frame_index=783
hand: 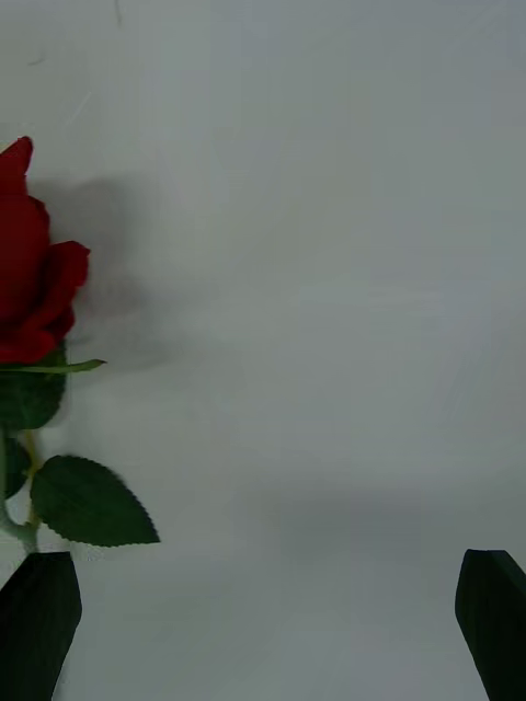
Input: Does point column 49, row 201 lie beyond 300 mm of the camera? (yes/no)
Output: no
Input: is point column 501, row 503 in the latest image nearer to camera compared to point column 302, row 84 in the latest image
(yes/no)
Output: no
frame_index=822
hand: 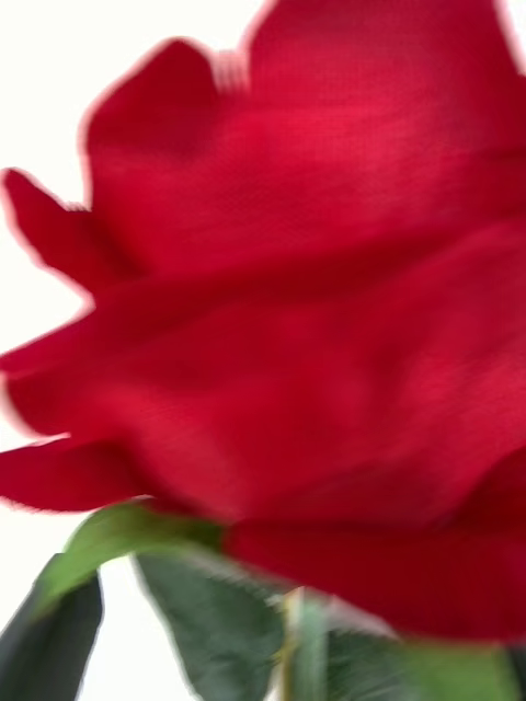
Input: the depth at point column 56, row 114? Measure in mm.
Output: roughly 102 mm
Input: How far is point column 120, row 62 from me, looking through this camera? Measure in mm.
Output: roughly 99 mm
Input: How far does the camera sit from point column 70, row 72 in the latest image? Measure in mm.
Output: roughly 100 mm
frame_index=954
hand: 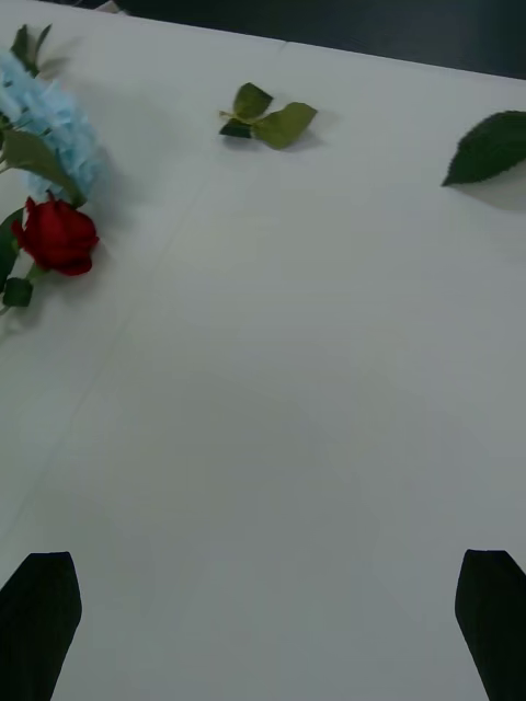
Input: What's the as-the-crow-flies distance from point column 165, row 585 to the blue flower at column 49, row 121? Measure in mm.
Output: roughly 433 mm
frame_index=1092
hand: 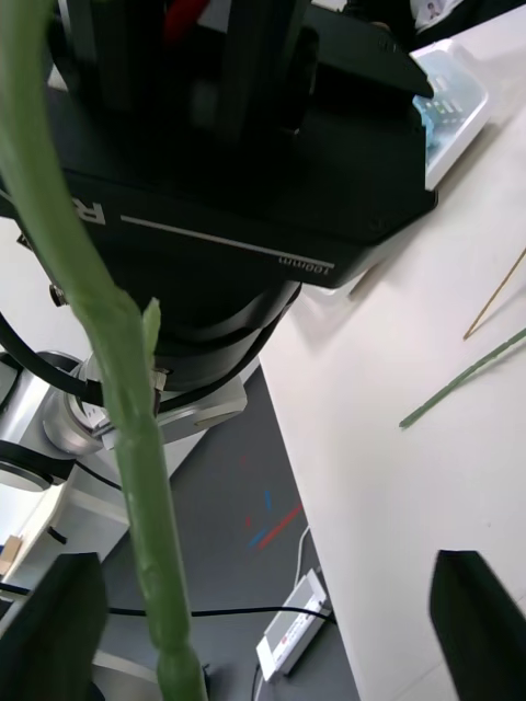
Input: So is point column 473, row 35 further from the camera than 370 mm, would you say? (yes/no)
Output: yes
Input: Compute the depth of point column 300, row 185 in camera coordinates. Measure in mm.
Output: roughly 93 mm
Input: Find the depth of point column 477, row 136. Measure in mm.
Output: roughly 592 mm
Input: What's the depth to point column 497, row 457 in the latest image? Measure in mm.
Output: roughly 334 mm
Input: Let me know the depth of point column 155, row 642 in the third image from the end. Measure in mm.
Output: roughly 120 mm
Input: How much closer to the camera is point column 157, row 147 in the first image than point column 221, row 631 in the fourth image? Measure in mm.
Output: 1596 mm
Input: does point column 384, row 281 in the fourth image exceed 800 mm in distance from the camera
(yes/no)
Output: no
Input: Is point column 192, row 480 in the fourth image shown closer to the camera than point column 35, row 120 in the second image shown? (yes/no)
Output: no
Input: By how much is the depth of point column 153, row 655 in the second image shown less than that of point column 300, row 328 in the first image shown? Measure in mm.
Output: 39 mm
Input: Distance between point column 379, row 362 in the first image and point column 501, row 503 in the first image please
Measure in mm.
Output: roughly 76 mm
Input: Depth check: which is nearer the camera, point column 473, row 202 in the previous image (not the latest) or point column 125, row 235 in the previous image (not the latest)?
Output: point column 473, row 202 in the previous image (not the latest)
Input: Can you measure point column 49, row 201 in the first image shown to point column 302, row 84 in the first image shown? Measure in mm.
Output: roughly 99 mm
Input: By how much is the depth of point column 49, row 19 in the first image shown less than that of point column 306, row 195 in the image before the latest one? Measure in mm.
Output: 262 mm
